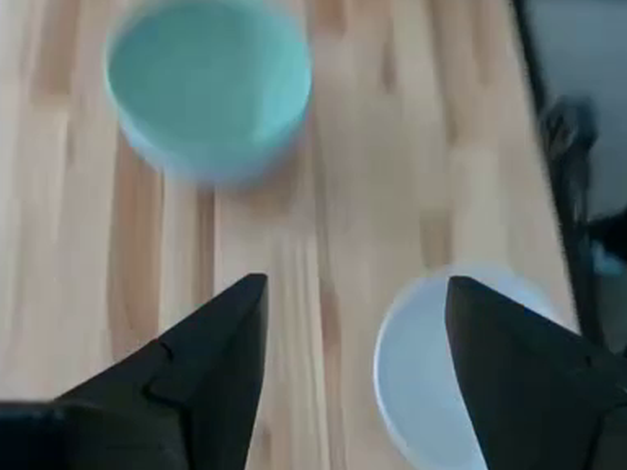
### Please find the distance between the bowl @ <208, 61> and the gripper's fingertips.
About 14.2 in.

